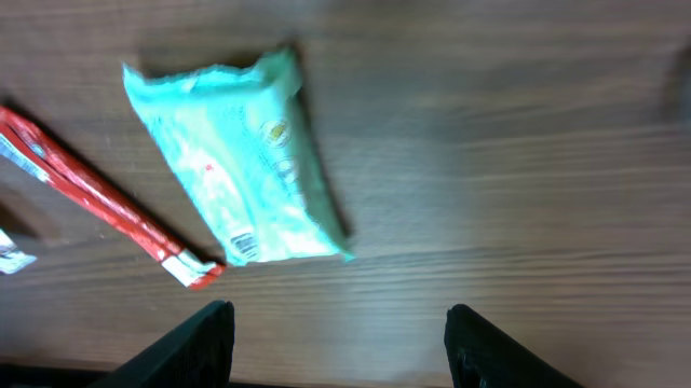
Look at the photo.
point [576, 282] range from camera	22 cm
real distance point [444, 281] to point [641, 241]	11 cm
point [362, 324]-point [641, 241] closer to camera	Point [641, 241]
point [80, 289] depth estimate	29 cm
